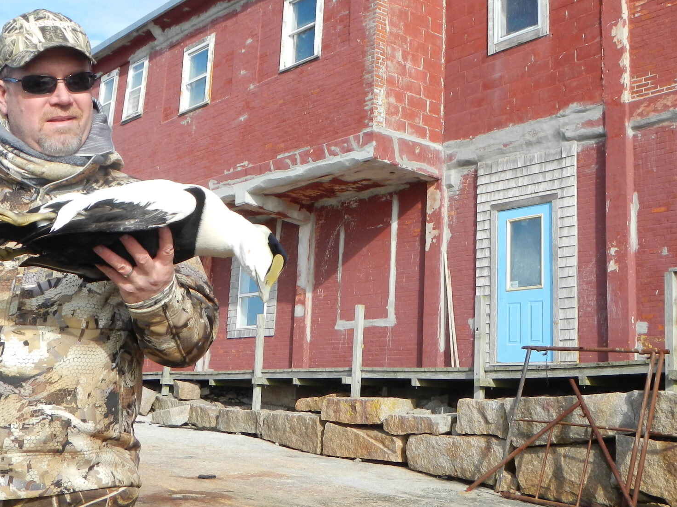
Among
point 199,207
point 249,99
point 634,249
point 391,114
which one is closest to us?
point 199,207

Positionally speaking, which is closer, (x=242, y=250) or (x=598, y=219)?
(x=242, y=250)

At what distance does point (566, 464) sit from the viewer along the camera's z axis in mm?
9156

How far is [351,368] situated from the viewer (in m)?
12.5

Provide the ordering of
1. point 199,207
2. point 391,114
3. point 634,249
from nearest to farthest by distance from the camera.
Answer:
1. point 199,207
2. point 634,249
3. point 391,114

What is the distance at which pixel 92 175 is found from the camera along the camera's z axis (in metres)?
2.56

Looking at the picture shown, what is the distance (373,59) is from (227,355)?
21.3ft

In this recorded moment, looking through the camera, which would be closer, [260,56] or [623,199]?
[623,199]

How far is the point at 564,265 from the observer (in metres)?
11.6

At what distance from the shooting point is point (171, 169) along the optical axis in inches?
689

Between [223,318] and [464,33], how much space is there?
7.23 meters

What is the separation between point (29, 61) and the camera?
2503mm

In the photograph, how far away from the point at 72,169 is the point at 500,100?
10.7 m

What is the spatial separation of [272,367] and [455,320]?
428 cm

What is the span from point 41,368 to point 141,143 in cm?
1712

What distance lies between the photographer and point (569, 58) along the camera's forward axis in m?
11.8

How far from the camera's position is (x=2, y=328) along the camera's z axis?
2.22m

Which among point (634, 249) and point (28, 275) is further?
point (634, 249)

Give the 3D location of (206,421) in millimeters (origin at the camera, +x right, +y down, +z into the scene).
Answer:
(-2027, 2568, 14306)

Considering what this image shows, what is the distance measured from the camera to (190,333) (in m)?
2.24

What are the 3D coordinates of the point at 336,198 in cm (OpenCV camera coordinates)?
(-4, -88, 1482)

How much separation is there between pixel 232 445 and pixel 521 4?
7094mm

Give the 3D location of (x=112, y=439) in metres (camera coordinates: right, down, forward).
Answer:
(-0.54, 0.44, 2.23)
